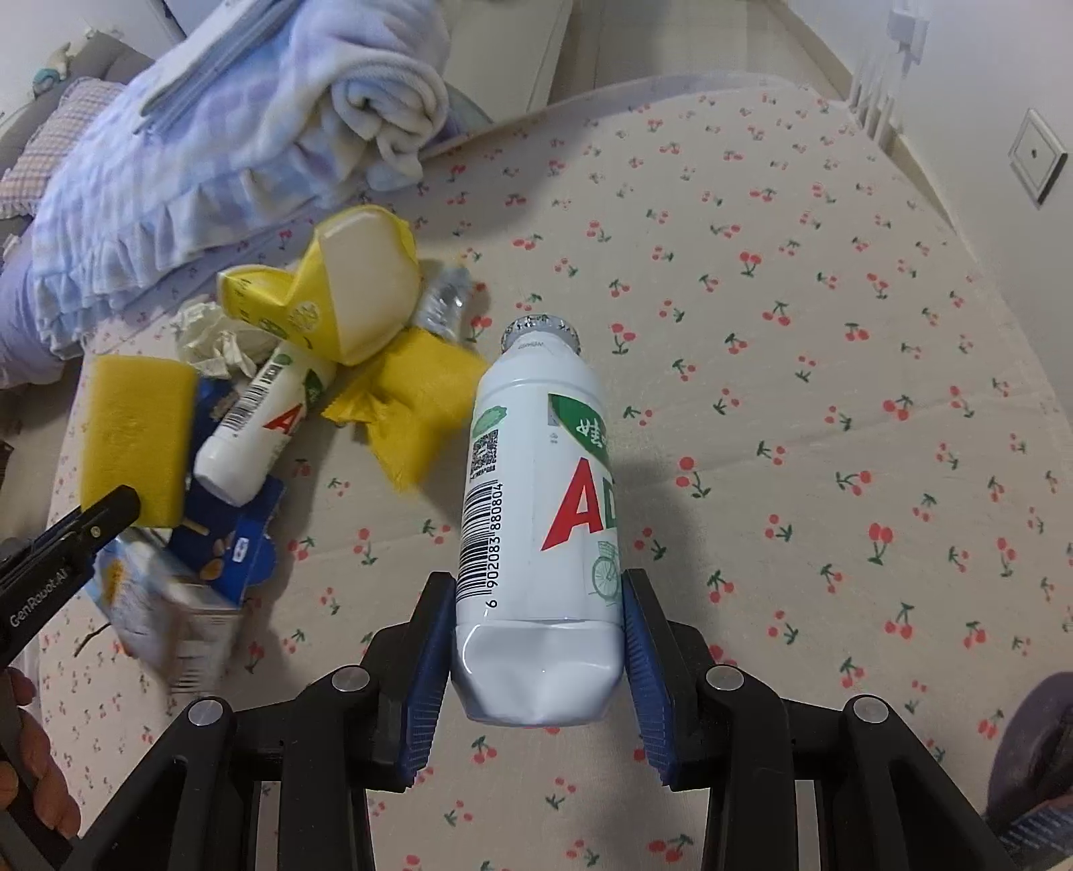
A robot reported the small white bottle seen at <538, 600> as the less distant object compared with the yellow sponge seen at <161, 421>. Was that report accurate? yes
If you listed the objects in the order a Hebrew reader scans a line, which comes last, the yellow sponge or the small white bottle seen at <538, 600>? the yellow sponge
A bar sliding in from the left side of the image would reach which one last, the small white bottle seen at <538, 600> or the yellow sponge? the small white bottle
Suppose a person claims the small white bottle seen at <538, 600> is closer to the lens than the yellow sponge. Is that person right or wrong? right
